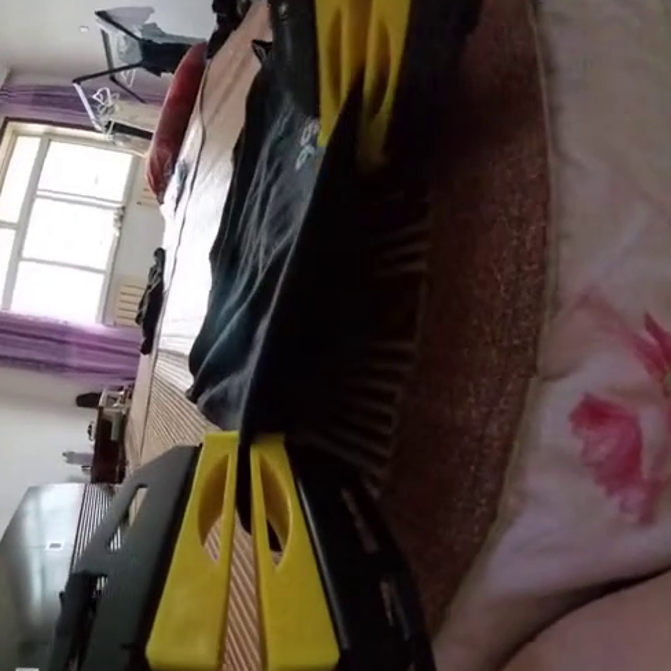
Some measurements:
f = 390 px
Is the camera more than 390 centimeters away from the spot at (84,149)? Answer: Yes.
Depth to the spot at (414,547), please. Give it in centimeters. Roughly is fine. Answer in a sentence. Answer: Looking through the camera, the spot at (414,547) is about 23 centimeters away.
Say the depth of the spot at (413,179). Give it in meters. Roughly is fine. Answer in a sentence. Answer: In camera coordinates, the spot at (413,179) has a depth of 0.31 meters.
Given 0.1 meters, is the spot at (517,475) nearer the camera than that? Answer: No.
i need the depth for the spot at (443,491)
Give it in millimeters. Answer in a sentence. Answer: From the viewpoint of this photo, the spot at (443,491) is 231 millimeters away.
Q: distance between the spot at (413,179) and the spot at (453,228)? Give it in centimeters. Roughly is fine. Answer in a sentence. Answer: The distance from the spot at (413,179) to the spot at (453,228) is 6 centimeters.
